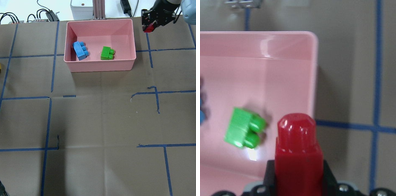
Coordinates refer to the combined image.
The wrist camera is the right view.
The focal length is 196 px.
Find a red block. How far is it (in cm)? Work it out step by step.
Pixel: (298, 160)
Edge pixels: (275, 157), (322, 157)
Size in pixels = 322 − 275 = 47 px
True size ≈ 3.1 cm
Depth = focal length × true size ÷ size in pixels = 196 × 3.1 ÷ 47 = 12.9 cm
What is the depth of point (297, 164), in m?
0.125
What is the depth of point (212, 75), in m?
0.393
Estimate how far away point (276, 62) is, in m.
0.360
